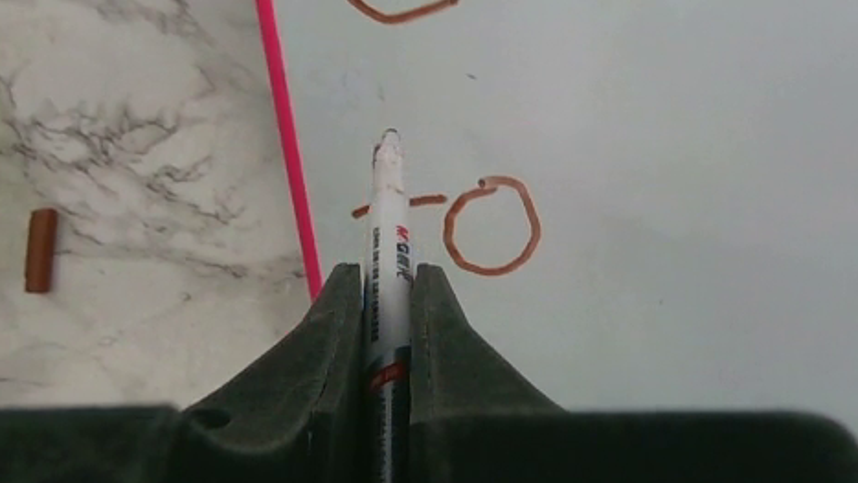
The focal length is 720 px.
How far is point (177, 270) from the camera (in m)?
0.355
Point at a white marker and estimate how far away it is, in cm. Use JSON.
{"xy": [388, 223], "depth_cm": 14.9}
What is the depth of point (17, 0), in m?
0.383
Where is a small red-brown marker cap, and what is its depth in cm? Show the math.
Pixel: (41, 248)
Endpoints: (37, 293), (44, 207)
Span in the image = √((44 − 37)² + (293 − 207)²) = 86 px
Actual span ≈ 4.2 cm
Depth = focal length × actual span ÷ span in the image = 720 × 4.2 ÷ 86 = 35.2 cm
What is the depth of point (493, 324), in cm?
27.9
